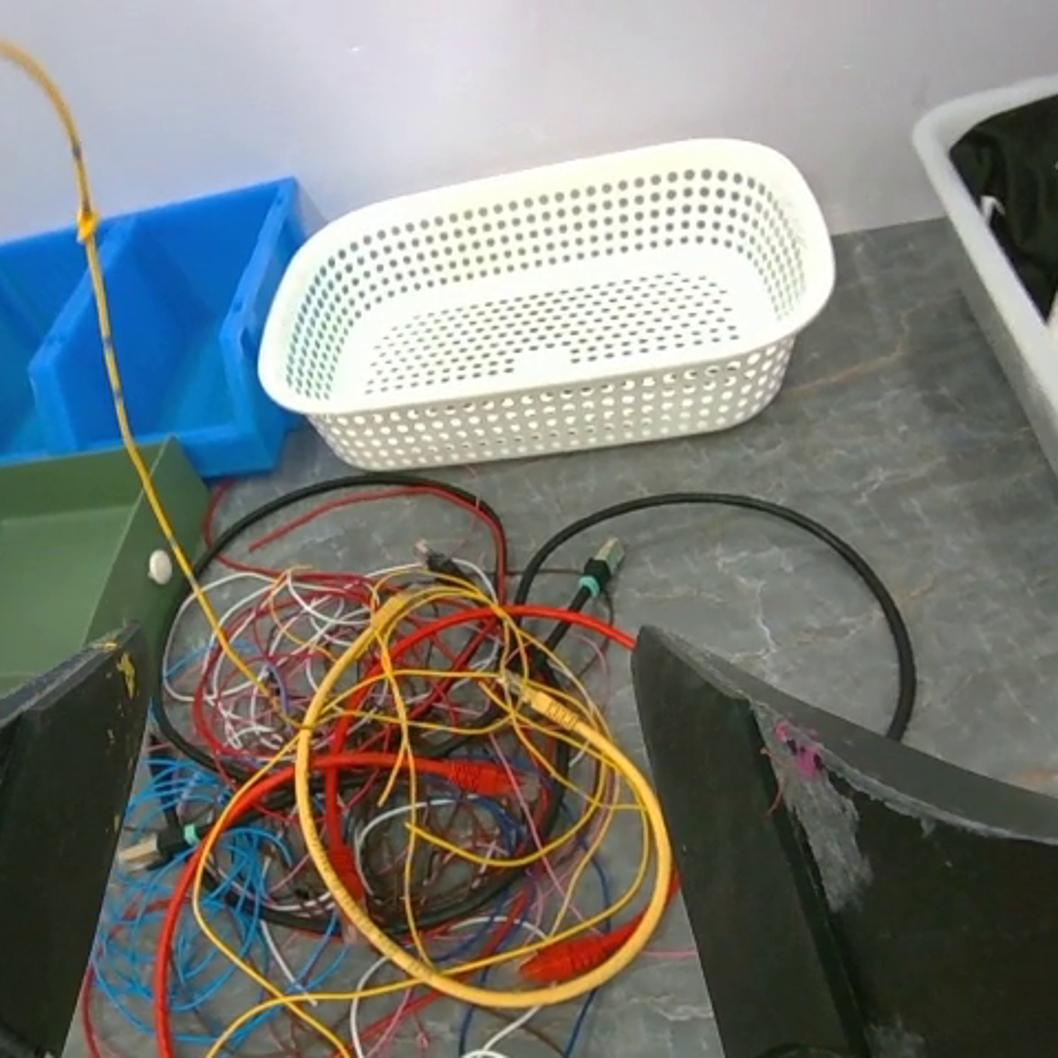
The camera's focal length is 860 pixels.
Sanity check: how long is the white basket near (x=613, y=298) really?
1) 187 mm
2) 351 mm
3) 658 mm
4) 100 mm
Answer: 2
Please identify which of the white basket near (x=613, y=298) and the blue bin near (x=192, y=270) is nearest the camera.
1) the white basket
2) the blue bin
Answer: 1
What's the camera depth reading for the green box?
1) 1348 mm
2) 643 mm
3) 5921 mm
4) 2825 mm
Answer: 2
